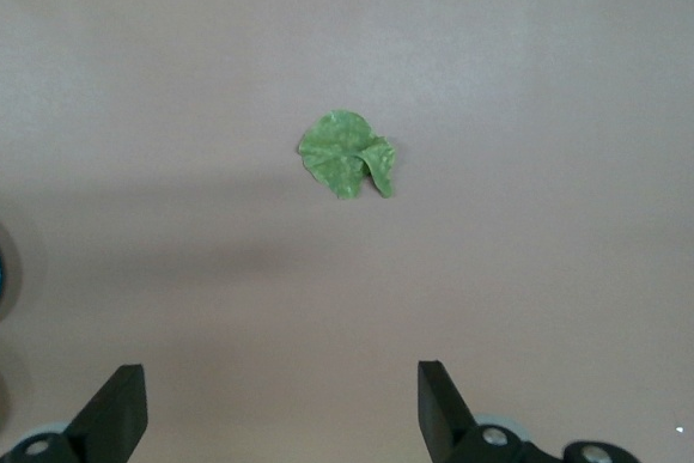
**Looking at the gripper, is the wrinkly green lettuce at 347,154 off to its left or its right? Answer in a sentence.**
The wrinkly green lettuce at 347,154 lies to the gripper's right.

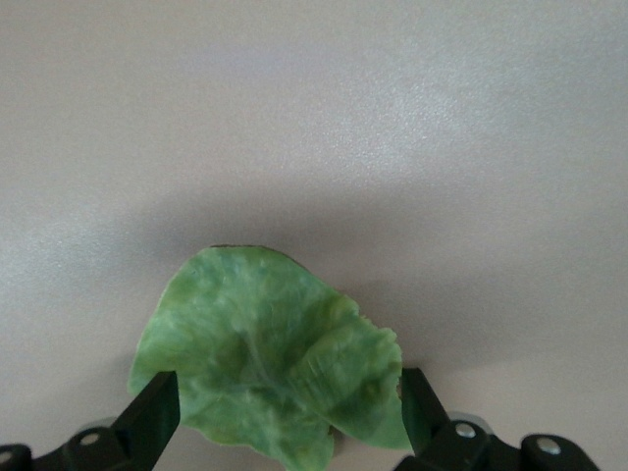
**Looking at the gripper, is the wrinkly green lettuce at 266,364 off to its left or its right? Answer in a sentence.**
The wrinkly green lettuce at 266,364 lies to the gripper's left.

